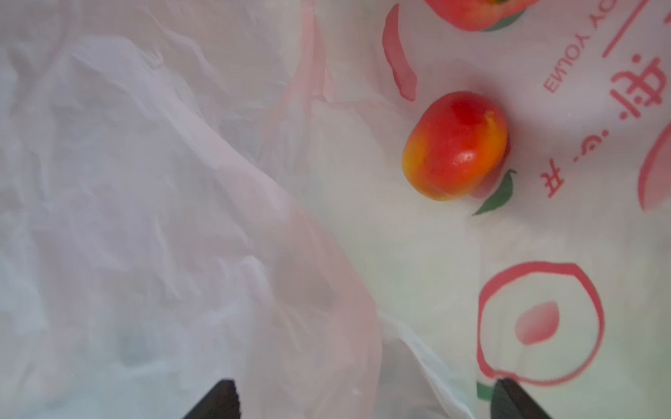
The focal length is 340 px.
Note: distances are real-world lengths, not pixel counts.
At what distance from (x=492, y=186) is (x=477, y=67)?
2.61 inches

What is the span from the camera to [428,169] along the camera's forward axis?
0.188 metres

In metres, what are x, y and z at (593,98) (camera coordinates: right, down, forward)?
(0.110, -0.044, 0.133)

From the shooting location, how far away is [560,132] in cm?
15.1

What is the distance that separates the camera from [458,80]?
0.649ft

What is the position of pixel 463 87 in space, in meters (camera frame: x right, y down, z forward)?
(0.078, -0.068, 0.196)

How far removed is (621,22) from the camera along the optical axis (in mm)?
116

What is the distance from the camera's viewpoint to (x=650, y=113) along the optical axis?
0.117m

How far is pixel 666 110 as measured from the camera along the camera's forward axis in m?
0.112

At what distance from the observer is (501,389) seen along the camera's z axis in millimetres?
84

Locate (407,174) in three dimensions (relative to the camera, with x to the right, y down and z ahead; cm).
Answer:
(4.5, -2.0, 20.5)

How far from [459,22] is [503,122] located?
0.061 metres

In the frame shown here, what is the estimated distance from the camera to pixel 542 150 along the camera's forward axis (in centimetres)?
16.3

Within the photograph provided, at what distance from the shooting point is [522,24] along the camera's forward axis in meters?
0.150

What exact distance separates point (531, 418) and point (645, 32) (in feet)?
0.421
